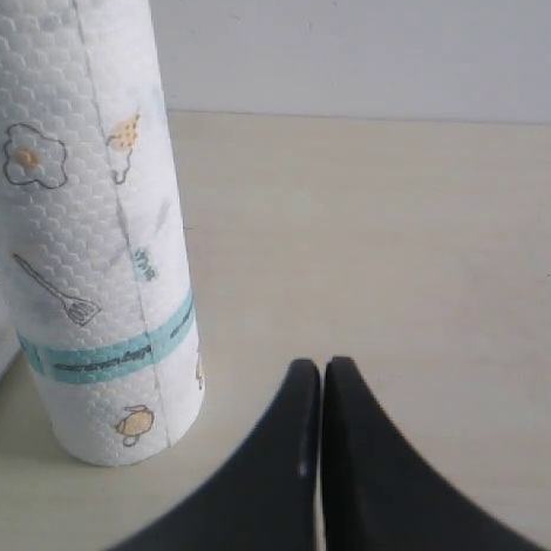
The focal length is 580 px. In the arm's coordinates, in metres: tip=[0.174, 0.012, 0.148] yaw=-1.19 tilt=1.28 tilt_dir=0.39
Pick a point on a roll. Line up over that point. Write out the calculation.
Roll: pixel (84, 222)
Where the gripper would land: below the image
Error right in the image ~ -0.090 m
Error up in the image ~ 0.103 m
Image right, in the arm's axes = (cos(yaw), sin(yaw)) = (cos(-1.19), sin(-1.19)) = (0.372, -0.928)
Image up, in the arm's axes = (-sin(yaw), cos(yaw)) = (0.928, 0.372)
Move = error right * image right + error up * image up = -0.090 * (0.372, -0.928) + 0.103 * (0.928, 0.372) = (0.062, 0.122) m
Goal = tip + move = (0.174, 0.012) + (0.062, 0.122) = (0.236, 0.134) m
Length of the move = sqrt(0.062**2 + 0.122**2) = 0.137 m
Lined up already (within 0.02 m)? 0.137 >= 0.02, so no
